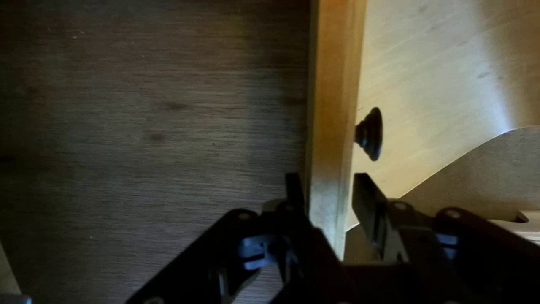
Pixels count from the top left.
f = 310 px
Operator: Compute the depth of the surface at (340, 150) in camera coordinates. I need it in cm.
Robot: 13.3 cm
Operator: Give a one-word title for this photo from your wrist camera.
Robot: Woodwork
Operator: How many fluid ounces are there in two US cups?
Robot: There are 16 US fluid ounces in two US cups.
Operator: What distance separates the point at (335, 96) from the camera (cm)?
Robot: 12.5 cm
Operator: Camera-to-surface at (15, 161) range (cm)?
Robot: 23.9 cm
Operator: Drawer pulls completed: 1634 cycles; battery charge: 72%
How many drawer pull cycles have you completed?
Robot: 1634 cycles
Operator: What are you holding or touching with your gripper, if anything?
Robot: My gripper's fingers are around the edge of a light wooden panel, though I can't tell whether they're actually touching it.
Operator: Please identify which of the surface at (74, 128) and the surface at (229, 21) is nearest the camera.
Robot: the surface at (229, 21)
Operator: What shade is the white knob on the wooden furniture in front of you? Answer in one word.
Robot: Black
